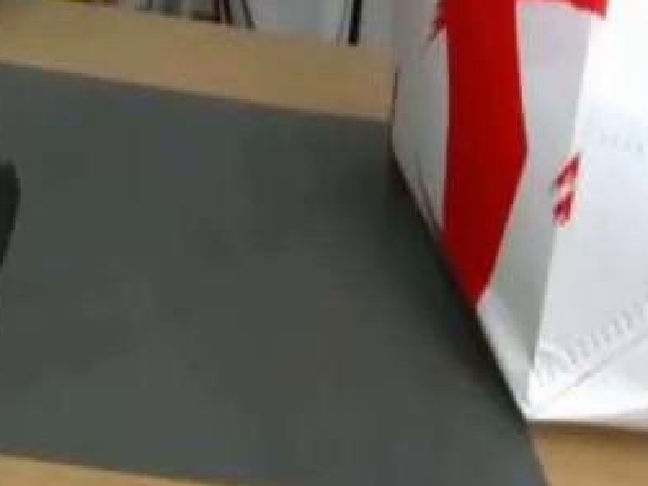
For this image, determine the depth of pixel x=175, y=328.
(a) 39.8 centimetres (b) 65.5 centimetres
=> a
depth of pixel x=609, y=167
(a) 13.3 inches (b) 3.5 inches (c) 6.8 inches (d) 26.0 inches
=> a
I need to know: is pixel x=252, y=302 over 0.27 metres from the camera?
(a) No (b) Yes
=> b
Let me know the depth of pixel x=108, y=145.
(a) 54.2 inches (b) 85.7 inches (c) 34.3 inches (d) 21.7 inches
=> d
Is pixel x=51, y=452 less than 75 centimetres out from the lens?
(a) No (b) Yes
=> b
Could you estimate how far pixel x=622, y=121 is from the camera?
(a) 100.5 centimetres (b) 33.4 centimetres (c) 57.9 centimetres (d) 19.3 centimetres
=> b
